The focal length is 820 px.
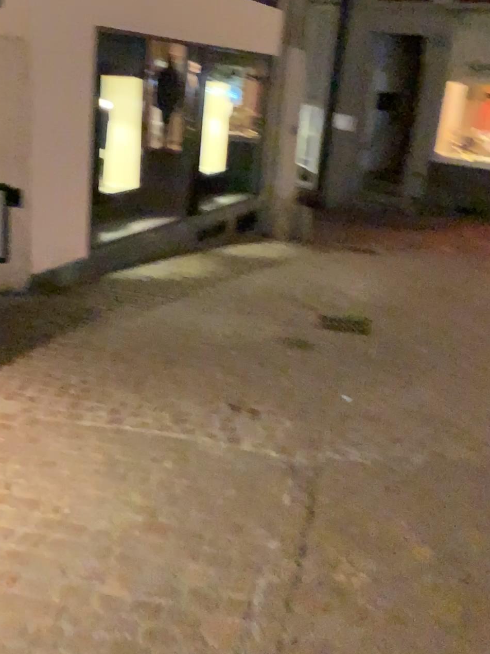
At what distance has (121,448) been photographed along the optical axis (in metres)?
3.35

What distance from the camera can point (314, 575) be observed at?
2529 mm

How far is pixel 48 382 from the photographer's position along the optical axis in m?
4.04

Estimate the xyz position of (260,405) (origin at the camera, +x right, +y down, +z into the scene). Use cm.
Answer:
(8, 39, 408)

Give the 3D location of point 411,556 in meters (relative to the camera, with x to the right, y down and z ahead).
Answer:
(0.54, 0.75, 2.70)

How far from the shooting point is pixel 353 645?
7.18 feet

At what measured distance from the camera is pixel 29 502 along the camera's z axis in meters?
2.77

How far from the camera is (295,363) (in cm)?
487

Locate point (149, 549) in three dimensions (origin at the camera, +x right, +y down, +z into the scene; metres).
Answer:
(-0.30, 0.70, 2.56)

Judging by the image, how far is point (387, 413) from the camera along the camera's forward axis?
13.6 feet

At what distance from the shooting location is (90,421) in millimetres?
3609

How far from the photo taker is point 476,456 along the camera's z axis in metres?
3.64
